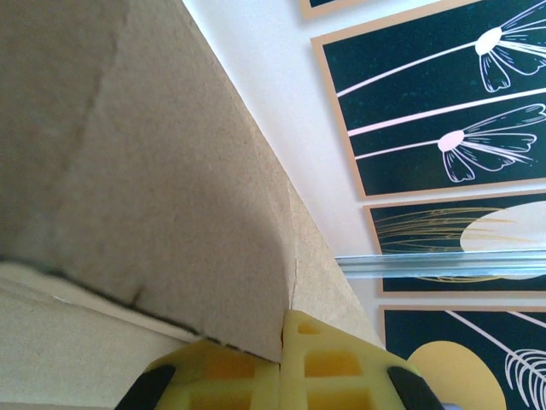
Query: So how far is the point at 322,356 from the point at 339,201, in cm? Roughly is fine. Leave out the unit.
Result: 58
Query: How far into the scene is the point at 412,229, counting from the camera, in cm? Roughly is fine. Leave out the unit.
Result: 69
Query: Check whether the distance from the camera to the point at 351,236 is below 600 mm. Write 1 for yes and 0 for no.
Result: 0
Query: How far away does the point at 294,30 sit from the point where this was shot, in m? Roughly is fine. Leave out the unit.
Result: 0.36
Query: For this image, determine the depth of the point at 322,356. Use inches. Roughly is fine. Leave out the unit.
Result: 3
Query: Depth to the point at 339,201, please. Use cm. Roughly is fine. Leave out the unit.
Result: 63
